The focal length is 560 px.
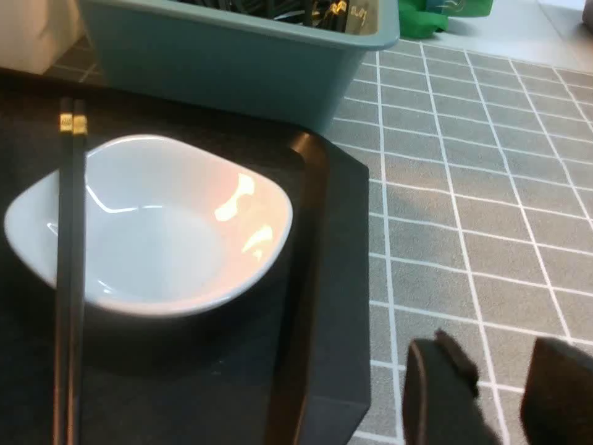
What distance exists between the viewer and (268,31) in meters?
0.328

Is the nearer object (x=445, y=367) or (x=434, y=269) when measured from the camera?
(x=445, y=367)

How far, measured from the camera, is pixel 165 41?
350 millimetres

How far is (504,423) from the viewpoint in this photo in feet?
0.830

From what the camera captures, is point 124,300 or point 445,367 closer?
point 445,367

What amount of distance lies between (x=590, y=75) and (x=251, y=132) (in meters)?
0.390

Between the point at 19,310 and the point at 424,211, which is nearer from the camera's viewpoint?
the point at 19,310

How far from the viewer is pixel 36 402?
0.710 feet

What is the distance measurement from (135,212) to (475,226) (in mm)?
208

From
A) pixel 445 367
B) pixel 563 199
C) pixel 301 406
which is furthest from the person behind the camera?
pixel 563 199

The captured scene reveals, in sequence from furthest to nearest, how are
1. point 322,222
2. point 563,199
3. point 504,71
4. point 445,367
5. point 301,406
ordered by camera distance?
point 504,71
point 563,199
point 322,222
point 301,406
point 445,367

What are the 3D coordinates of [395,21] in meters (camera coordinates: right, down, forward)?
(0.062, -0.126, 0.358)

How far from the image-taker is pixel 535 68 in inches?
22.42

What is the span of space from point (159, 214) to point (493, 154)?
0.849 ft

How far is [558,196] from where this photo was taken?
15.79 inches

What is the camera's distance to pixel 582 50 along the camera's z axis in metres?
0.630

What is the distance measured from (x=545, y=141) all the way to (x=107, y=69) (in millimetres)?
338

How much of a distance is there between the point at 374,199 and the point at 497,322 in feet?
0.353

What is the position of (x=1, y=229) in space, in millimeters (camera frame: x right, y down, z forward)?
(-152, 4, 284)

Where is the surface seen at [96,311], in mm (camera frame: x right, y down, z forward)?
(-92, 41, 255)

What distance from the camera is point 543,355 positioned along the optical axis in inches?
4.67

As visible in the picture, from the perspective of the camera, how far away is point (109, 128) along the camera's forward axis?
14.40 inches

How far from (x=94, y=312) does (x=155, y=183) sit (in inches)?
3.41
